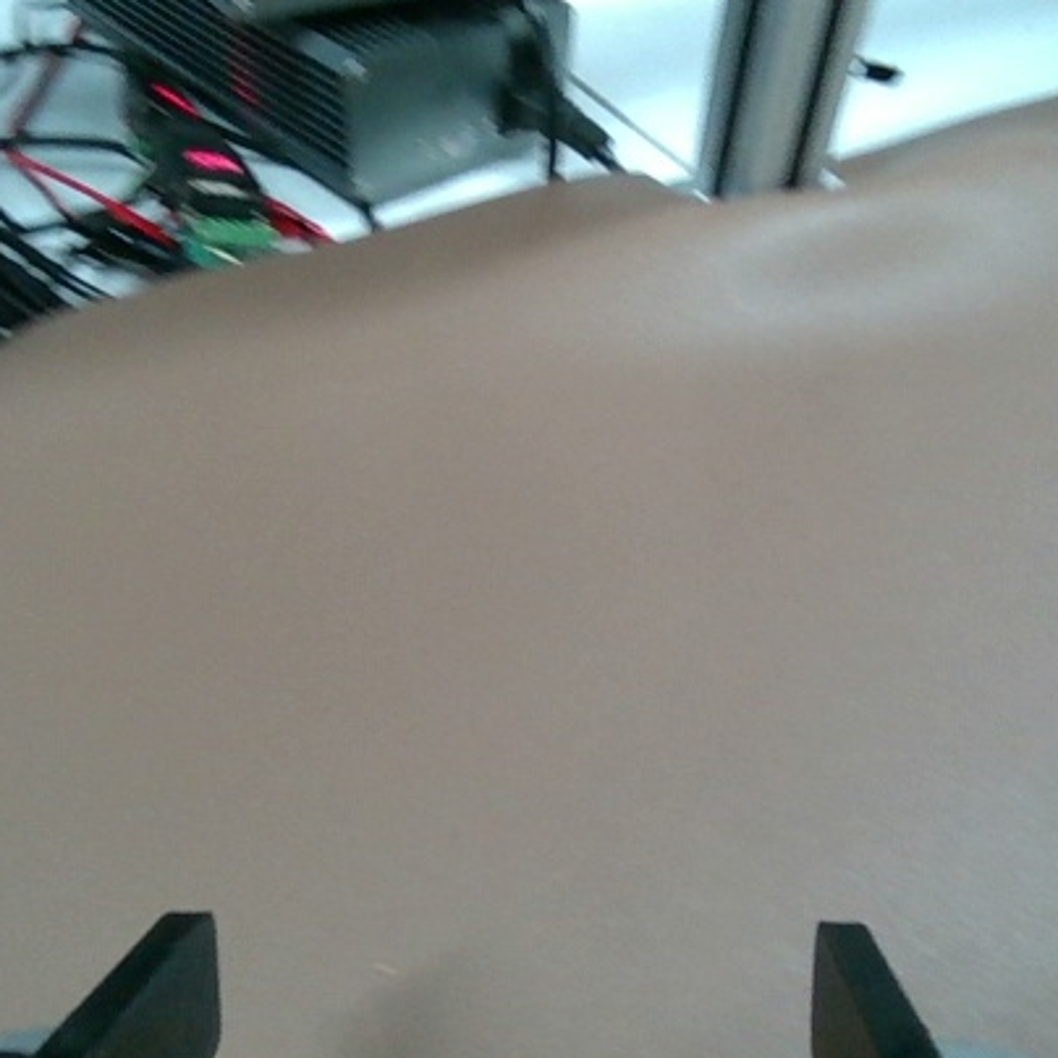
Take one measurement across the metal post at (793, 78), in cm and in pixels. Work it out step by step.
Physical span ≈ 4.9 cm
Edges: (713, 61), (844, 90)
Span in the image = √((844 − 713)² + (90 − 61)²) = 134 px
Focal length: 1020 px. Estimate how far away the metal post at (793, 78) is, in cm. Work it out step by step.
Distance = focal length × physical span / span in the image = 1020 × 4.9 / 134 = 37.3 cm
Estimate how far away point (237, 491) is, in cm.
28.6
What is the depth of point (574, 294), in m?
0.355
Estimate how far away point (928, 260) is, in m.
0.384
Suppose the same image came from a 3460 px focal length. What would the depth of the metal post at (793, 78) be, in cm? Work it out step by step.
Distance = focal length × physical span / span in the image = 3460 × 4.9 / 134 = 126.5 cm
